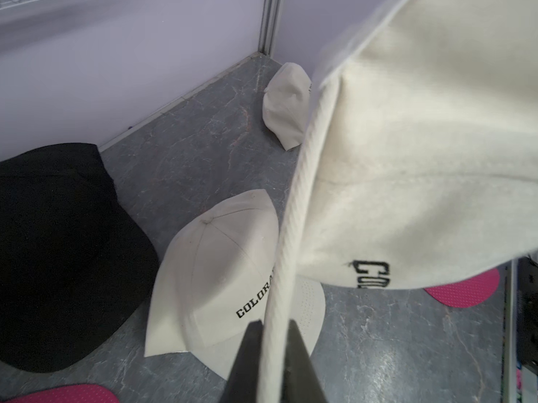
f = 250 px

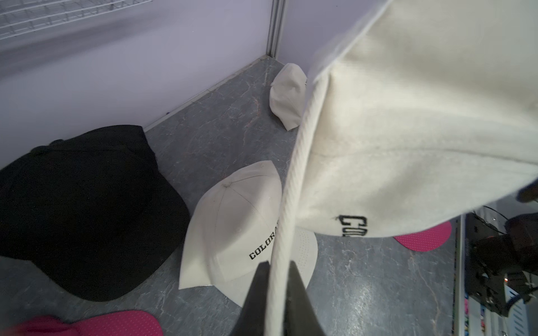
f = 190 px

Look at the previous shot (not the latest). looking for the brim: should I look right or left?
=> left
